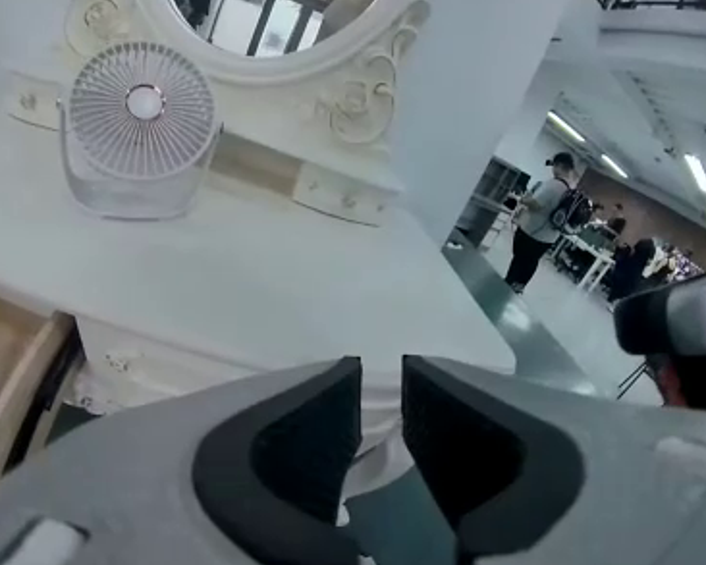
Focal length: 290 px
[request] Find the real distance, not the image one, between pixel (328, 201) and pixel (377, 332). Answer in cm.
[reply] 24.9
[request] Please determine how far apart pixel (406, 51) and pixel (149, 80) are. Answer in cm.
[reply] 43.9
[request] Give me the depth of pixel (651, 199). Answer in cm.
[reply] 317.7
